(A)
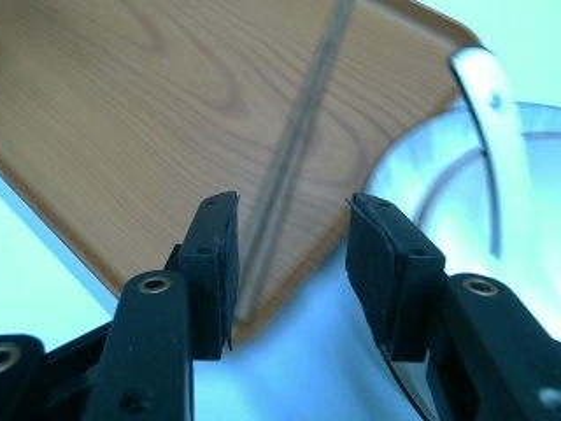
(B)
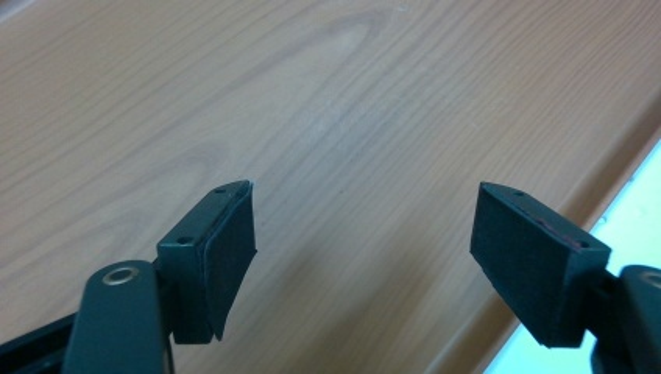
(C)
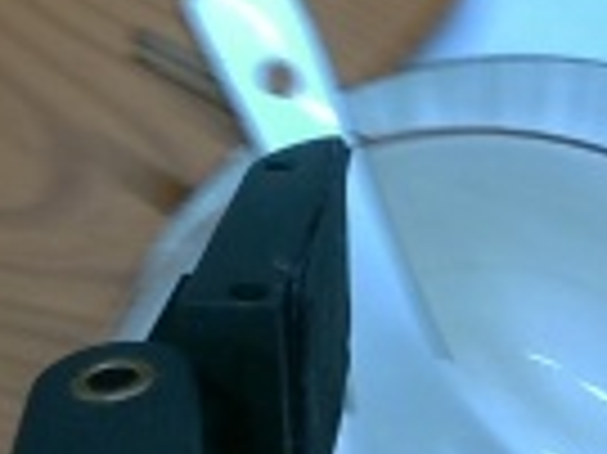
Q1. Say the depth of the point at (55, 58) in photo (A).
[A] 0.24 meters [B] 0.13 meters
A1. [A] 0.24 meters

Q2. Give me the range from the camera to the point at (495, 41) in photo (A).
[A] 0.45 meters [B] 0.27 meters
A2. [B] 0.27 meters

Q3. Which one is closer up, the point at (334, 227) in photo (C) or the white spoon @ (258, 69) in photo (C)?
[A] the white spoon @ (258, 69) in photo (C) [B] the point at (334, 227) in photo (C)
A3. [B] the point at (334, 227) in photo (C)

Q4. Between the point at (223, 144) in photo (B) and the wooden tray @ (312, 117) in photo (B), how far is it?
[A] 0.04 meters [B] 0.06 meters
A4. [A] 0.04 meters

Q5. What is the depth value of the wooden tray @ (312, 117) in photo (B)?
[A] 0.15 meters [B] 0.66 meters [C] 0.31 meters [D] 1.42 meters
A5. [A] 0.15 meters

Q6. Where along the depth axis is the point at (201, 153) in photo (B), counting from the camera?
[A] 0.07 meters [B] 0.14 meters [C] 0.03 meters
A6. [B] 0.14 meters

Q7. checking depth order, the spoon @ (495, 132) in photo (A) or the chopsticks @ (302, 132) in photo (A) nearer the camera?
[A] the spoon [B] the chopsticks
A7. [A] the spoon

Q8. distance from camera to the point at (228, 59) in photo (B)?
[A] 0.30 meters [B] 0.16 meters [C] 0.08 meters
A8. [B] 0.16 meters

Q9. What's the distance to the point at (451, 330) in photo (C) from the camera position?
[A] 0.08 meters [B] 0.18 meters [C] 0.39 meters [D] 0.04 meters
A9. [B] 0.18 meters

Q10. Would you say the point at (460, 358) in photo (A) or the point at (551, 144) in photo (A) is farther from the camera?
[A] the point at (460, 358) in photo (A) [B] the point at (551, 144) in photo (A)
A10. [B] the point at (551, 144) in photo (A)

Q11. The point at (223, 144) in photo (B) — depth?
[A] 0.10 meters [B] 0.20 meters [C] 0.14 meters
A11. [C] 0.14 meters

